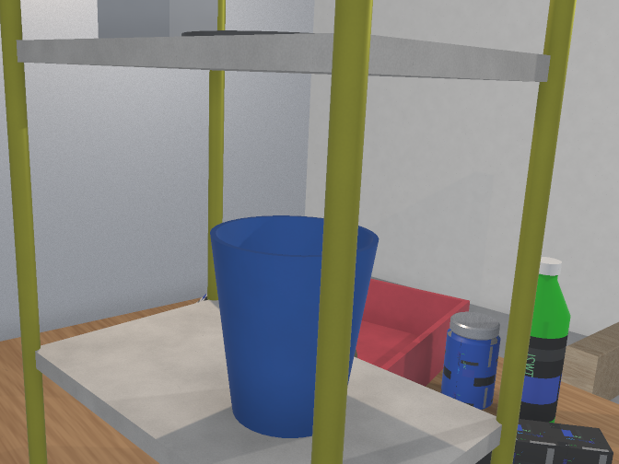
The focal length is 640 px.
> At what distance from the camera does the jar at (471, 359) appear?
76.8 centimeters
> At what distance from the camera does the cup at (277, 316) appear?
30.5 centimeters
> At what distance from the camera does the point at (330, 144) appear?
20.8 centimeters
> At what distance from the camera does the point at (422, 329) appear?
100.2 centimeters
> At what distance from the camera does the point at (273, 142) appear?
117.3 centimeters
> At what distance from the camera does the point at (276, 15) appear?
112.0 centimeters
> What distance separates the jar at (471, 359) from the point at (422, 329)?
23.5 centimeters
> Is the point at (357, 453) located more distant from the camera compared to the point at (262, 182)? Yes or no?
no
